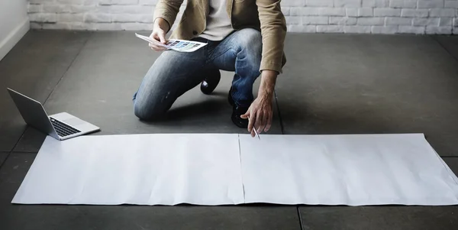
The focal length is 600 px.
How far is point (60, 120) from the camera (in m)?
2.375
